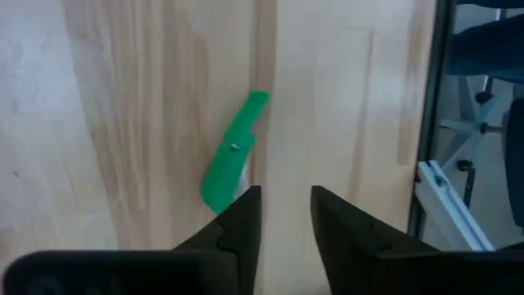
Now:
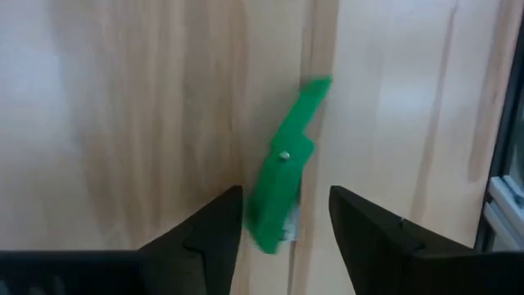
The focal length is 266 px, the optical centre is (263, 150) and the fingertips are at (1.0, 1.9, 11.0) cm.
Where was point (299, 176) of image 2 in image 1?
[245, 162]
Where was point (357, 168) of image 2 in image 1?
[299, 155]
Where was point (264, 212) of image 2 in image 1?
[217, 186]
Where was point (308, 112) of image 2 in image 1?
[252, 115]
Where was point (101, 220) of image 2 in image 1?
[108, 194]
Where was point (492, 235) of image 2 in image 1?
[422, 210]
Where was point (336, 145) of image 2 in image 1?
[281, 138]
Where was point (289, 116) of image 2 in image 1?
[237, 118]
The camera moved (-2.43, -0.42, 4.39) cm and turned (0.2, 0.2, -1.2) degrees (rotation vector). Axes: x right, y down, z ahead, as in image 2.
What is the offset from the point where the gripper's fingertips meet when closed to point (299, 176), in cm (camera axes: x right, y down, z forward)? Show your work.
Same point in image 1: (245, 162)
Lens distortion: small
Corrected for the turn = (245, 162) rotated by (-0.2, -0.2, 1.2) degrees = (244, 163)
Parallax in x = 244 - 299 = -55 px
Pixels from centre = 244 - 263 = -19 px
Depth = (focal length * move right - pixels from centre * move ahead) / parallax = (266 * (-2.43) - (-19) * 4.39) / (-55) = (-646.38 - (-83.41)) / (-55) = -562.97 / (-55) = 10.2 cm
Right of the camera = (x - centre x) * depth / focal length = (299 - 263) * 10.2 / 266 = 1.4 cm
Down from the camera = (y - centre y) * depth / focal length = (176 - 150) * 10.2 / 266 = 1.0 cm
From the fingertips = (right, down, depth) - fingertips = (1.4, 1.0, 10.2) - (1.0, 1.9, 11.0) = (0.4, -0.9, -0.8) cm
Between the fingers? maybe
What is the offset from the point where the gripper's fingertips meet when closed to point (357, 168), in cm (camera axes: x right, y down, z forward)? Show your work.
Same point in image 1: (299, 155)
Lens distortion: small
Corrected for the turn = (299, 155) rotated by (-0.2, -0.2, 1.2) degrees = (298, 157)
Parallax in x = 298 - 357 = -59 px
Pixels from centre = 298 - 263 = 35 px
Depth = (focal length * move right - pixels from centre * move ahead) / parallax = (266 * (-2.43) - 35 * 4.39) / (-59) = (-646.38 - 153.65) / (-59) = -800.03 / (-59) = 13.6 cm
Right of the camera = (x - centre x) * depth / focal length = (357 - 263) * 13.6 / 266 = 4.8 cm
Down from the camera = (y - centre y) * depth / focal length = (168 - 150) * 13.6 / 266 = 0.9 cm
From the fingertips = (right, down, depth) - fingertips = (4.8, 0.9, 13.6) - (1.0, 1.9, 11.0) = (3.8, -1.0, 2.6) cm
Between the fingers? no
